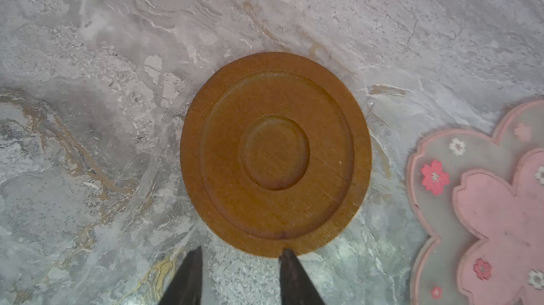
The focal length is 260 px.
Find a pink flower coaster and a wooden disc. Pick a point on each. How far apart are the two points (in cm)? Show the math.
Pink flower coaster: at (508, 195), depth ≈ 15.5 cm
Wooden disc: at (275, 138), depth ≈ 15.4 cm
Difference in the image plane ≈ 14.5 cm
Depth difference = 15.5 − 15.4 = 0.1 cm
Straight-line distance = √(difference in the image plane² + depth difference²) = √(14.5² + 0.1²) = 14.5 cm
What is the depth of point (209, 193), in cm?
14.5
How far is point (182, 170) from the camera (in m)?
0.145
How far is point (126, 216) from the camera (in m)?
0.153
